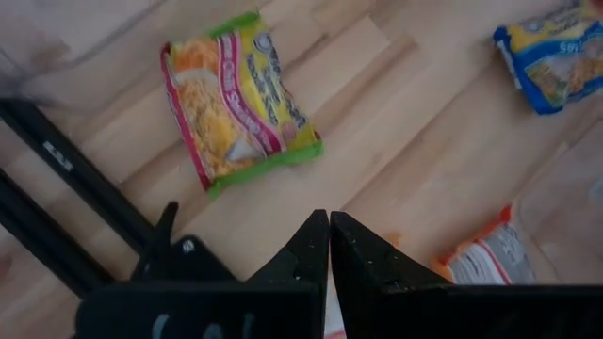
For alignment with the blue-yellow packet, would you move the gripper left or right?
Right.
Tell me how much farther the gripper must advance to line up with the blue-yellow packet. In inches, please. A rough figure will do.
About 10 inches along the axis.
Gripper-frame vertical error to the blue-yellow packet (inches)? A rough figure will do.
3 inches up relative to the gripper axis.
